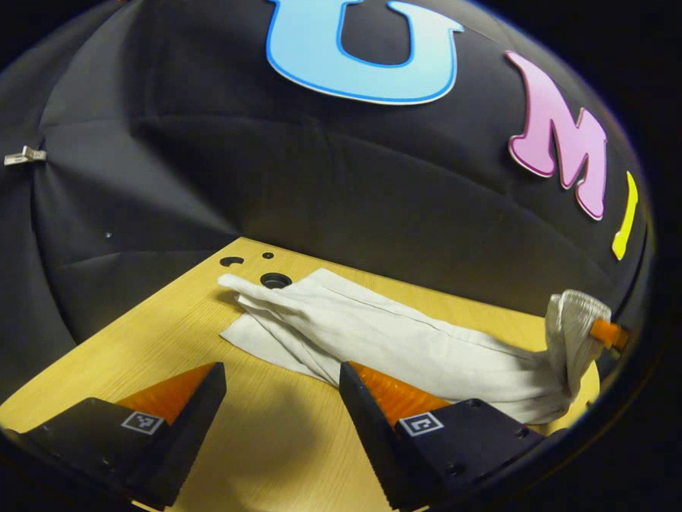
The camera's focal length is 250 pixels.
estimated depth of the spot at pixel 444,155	12.4 inches
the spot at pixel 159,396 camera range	2.9 inches
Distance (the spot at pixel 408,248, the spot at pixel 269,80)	15.4 inches
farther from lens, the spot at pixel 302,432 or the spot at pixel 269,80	the spot at pixel 269,80
